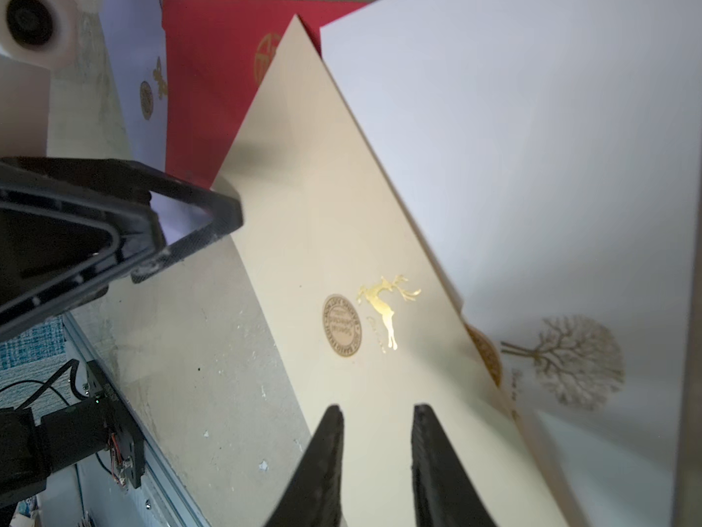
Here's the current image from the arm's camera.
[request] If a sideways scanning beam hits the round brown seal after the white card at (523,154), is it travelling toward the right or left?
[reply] left
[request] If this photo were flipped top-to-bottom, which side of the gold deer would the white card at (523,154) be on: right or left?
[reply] right
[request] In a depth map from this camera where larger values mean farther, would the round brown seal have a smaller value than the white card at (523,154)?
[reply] no
